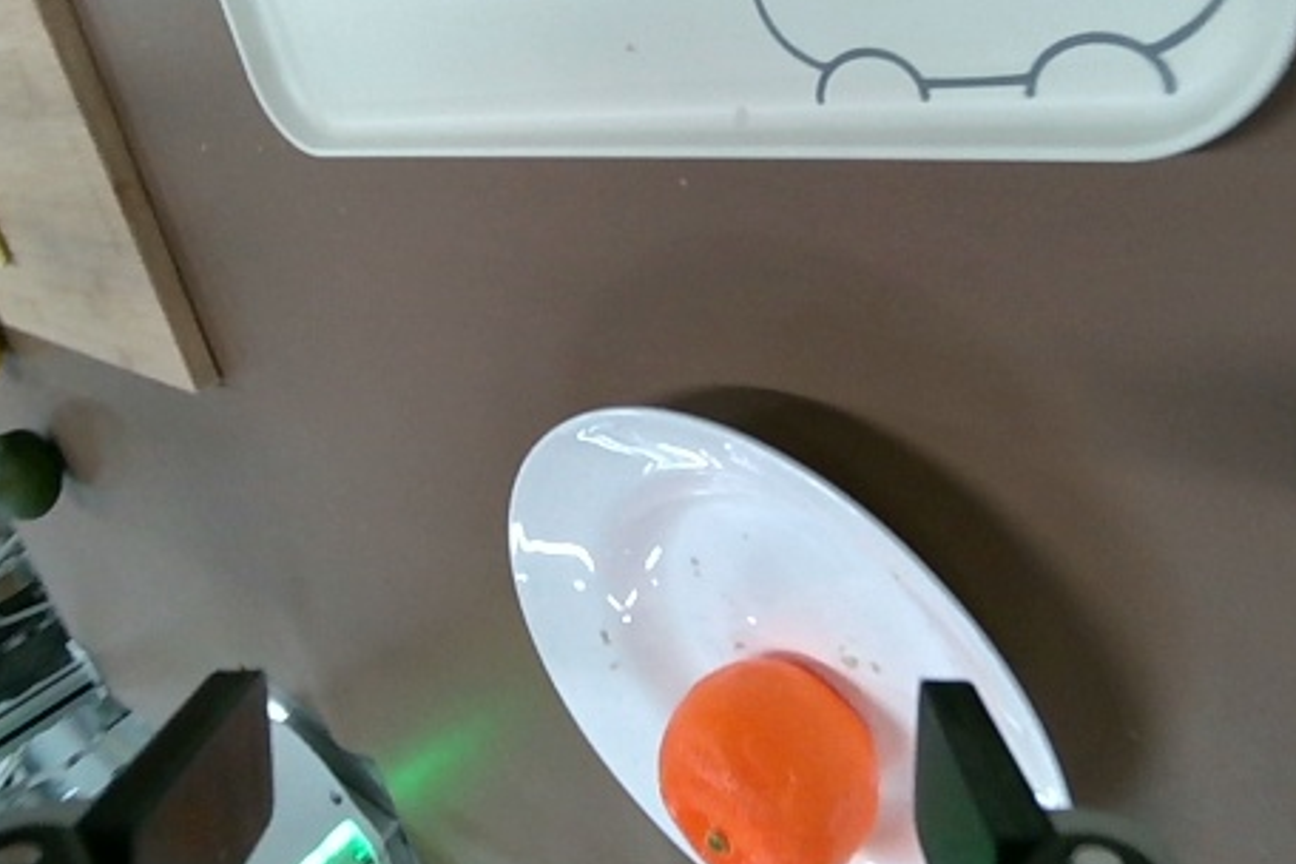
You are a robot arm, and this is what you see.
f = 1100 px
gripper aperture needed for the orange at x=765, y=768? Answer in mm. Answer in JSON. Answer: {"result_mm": 71}
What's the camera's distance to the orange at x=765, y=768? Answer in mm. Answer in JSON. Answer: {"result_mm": 340}
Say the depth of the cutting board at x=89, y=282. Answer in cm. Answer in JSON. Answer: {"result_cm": 66.8}
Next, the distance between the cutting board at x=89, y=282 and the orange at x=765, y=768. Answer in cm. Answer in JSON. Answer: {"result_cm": 53.0}
